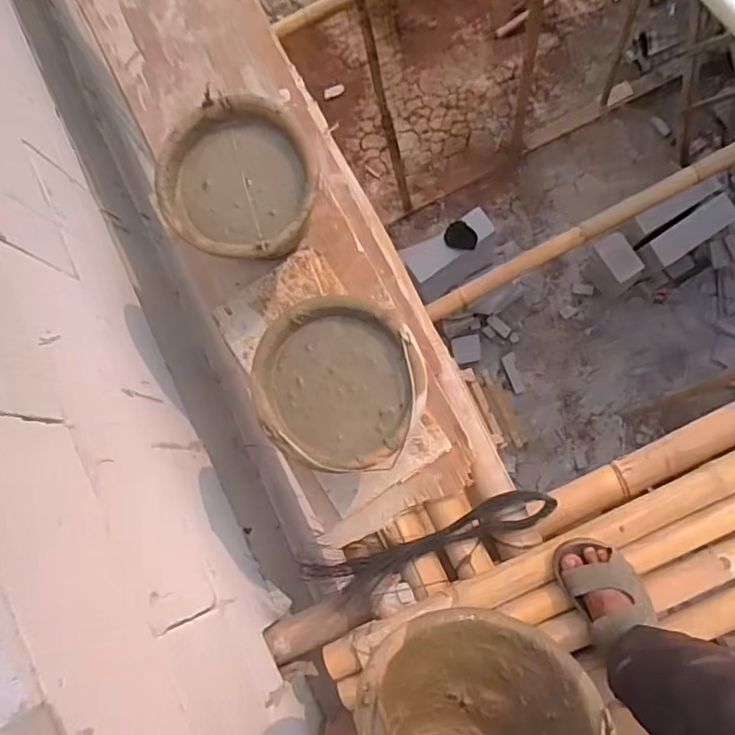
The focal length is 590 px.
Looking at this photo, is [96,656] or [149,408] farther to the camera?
[149,408]

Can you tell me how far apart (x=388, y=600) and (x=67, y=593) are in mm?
502

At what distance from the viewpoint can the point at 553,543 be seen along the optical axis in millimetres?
910

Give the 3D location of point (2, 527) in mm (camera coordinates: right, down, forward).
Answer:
(-368, 165, 618)

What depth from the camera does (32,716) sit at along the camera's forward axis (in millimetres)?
532

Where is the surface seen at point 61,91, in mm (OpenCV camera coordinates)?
(-703, -630, 1519)

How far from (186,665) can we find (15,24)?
140.5 cm

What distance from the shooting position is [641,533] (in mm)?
880

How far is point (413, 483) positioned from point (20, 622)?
0.593 m

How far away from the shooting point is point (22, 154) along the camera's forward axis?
1.109 meters

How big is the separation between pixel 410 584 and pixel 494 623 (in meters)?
0.353

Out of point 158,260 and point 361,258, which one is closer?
point 361,258

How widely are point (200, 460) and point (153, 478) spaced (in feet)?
0.624

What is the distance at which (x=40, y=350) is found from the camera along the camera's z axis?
33.33 inches

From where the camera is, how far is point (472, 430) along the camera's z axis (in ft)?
3.350

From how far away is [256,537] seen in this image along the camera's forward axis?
4.149 feet

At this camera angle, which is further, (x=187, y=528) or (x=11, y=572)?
(x=187, y=528)

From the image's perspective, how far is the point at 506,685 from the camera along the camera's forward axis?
646mm

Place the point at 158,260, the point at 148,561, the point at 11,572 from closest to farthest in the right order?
the point at 11,572
the point at 148,561
the point at 158,260

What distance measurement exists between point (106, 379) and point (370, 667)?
649 mm

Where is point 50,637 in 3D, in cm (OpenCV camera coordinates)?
(-31.7, 27.2, 59.4)

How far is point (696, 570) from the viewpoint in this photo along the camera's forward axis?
861mm

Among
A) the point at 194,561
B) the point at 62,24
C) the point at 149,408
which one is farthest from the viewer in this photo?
the point at 62,24
